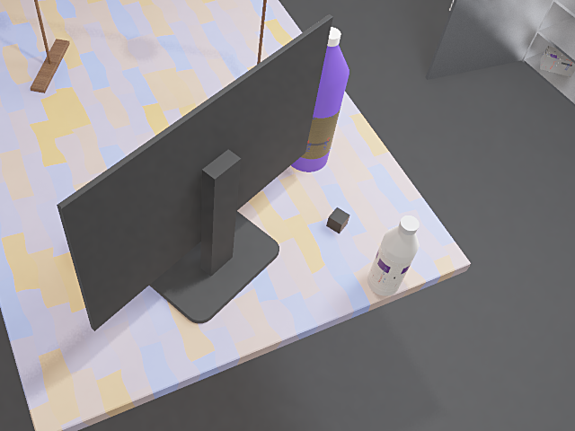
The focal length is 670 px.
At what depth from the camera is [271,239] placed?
3.991 ft

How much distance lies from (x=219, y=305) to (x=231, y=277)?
0.058 metres

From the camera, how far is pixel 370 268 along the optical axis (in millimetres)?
1180

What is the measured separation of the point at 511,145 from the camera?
7.859 feet

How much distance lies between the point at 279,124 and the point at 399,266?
305 millimetres

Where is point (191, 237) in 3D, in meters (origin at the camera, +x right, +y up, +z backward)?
(-0.153, -0.035, -1.061)

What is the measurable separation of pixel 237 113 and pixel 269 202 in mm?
364

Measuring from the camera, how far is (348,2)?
2.783 metres

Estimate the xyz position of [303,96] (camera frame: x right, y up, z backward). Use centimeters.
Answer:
(2.5, 19.3, -107.8)

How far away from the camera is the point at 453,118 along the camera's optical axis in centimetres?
244.6

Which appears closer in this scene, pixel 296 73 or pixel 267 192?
pixel 296 73

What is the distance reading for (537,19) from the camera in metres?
2.506

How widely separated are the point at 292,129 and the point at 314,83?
9.0cm

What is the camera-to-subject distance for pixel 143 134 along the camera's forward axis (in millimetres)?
1343

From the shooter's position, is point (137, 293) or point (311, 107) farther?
point (311, 107)

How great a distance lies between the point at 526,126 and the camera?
97.01 inches

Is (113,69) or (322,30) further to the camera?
(113,69)
